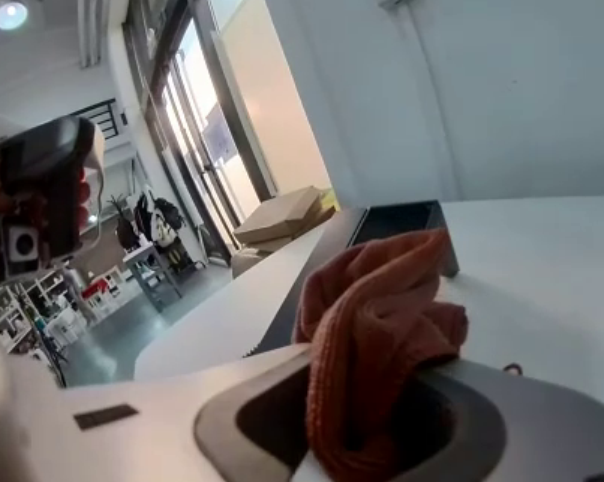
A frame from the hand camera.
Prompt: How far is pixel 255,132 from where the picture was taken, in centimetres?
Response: I'd estimate 140.3 centimetres.

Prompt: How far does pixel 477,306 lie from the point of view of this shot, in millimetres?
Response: The depth is 162 millimetres.

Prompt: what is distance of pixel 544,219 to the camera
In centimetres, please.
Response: Approximately 19.8 centimetres.

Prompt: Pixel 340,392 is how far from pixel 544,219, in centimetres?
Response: I'd say 34.7 centimetres.

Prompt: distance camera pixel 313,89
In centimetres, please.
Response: That's 57.2 centimetres.

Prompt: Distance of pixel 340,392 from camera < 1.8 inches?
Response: nope

